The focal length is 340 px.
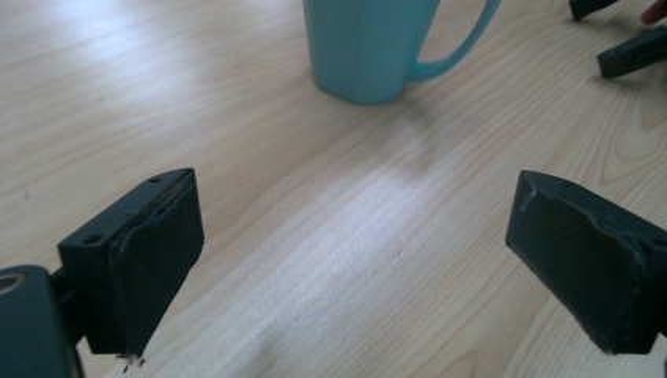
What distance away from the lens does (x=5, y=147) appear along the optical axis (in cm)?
20.3

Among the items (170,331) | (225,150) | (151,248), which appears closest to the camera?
(151,248)

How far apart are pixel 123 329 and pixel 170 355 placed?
0.322 feet

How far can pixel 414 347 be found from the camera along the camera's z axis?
151 mm

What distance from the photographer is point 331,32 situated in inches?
7.77

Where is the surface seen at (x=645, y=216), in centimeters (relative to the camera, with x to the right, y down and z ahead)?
(18.1, 1.6, 19.6)

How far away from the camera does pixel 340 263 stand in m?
0.171

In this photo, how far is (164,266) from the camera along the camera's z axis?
0.075m

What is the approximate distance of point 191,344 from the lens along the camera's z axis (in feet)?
0.484

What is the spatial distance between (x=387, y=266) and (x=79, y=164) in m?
0.186

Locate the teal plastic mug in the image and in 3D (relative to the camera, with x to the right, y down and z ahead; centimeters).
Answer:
(370, 48), at (2.1, -8.2, 19.7)

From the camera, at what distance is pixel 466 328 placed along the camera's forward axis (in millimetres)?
156

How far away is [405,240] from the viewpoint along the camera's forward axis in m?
0.180

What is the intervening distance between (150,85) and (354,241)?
18.2 cm

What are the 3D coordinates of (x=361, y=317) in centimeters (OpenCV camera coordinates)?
(1.3, 5.9, 15.7)

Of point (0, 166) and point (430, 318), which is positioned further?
point (0, 166)

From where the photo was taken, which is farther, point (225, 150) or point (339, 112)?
point (339, 112)

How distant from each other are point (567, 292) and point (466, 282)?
0.099m
